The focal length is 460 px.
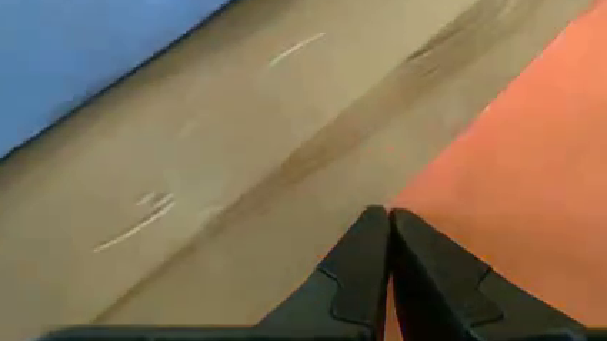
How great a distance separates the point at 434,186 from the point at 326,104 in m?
0.033

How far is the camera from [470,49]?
10.9 centimetres

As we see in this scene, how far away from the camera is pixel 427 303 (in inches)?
2.80

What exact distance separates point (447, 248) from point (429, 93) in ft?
0.142

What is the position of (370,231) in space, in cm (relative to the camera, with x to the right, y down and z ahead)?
(1.3, 1.2, 9.0)

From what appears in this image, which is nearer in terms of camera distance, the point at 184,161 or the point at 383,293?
the point at 383,293

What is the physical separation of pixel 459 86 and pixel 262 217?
57 mm

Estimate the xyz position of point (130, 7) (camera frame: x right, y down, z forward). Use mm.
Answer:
(-38, -36, 105)

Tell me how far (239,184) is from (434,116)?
0.049 m

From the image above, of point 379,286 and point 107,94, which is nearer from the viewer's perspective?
point 379,286

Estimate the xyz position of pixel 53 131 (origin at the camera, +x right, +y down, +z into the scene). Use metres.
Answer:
(-0.054, -0.009, 0.105)

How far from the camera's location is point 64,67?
0.342ft

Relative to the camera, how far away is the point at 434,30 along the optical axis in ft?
0.357

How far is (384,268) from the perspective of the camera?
0.075m

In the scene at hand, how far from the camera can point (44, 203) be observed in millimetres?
105

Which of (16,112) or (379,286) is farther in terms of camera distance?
(16,112)

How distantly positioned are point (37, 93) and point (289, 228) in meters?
0.062

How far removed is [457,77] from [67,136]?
0.090 metres

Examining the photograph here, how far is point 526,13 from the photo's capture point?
0.110 m

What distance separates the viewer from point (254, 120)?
107 mm

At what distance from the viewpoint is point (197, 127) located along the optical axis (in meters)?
0.107
